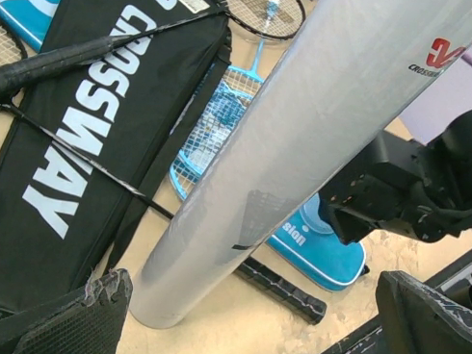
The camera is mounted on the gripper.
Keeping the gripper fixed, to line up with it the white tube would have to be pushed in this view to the left.
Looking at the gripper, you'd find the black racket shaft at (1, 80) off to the left in this shot.
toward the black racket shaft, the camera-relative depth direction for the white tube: farther
